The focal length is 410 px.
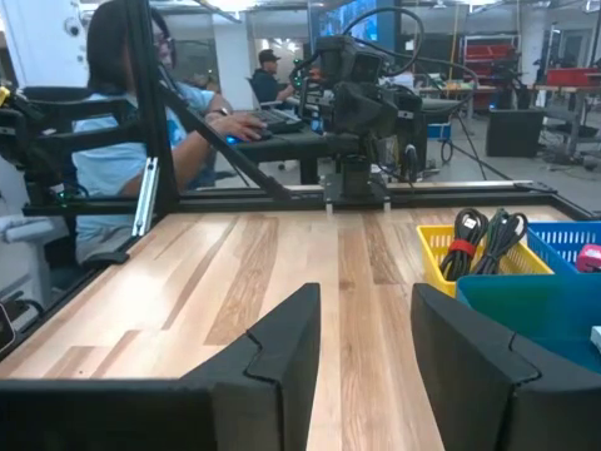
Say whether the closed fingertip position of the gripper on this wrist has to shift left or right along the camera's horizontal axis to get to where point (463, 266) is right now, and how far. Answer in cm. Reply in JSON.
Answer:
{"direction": "right", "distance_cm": 16.6}

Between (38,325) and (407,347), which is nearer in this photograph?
(407,347)

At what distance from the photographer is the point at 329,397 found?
32.7cm

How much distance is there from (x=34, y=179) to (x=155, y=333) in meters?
0.527

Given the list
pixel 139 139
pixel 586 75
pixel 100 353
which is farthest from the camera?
pixel 586 75

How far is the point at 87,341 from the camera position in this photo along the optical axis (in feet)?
1.381

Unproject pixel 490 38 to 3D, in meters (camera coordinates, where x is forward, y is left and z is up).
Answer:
(3.688, -1.781, 1.757)

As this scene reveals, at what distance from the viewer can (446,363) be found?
8.0cm

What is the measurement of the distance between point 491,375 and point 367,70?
0.595 m

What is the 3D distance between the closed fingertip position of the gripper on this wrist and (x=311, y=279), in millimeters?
411

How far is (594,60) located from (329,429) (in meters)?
4.519

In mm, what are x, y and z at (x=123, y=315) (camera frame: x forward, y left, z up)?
(462, 195, -99)

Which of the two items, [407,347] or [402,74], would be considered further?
[402,74]

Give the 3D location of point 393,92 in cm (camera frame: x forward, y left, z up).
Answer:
(58.6, -13.7, 19.4)

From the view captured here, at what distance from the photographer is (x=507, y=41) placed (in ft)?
12.037

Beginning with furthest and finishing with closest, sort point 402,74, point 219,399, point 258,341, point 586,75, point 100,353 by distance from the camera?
point 586,75 > point 402,74 > point 100,353 > point 258,341 > point 219,399

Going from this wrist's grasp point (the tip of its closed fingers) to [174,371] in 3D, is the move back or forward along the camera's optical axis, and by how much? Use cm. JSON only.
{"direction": "forward", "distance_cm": 26.2}

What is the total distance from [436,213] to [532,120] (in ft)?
12.553

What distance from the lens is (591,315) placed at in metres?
0.364

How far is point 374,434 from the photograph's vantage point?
292 millimetres

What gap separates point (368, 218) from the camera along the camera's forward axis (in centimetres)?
71.2

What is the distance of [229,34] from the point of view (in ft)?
11.881

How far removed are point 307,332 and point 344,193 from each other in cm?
68.8

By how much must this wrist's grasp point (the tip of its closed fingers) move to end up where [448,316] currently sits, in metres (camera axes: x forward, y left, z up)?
(-0.026, -0.012, 0.000)

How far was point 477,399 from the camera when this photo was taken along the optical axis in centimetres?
6.7

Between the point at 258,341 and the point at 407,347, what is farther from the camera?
the point at 407,347
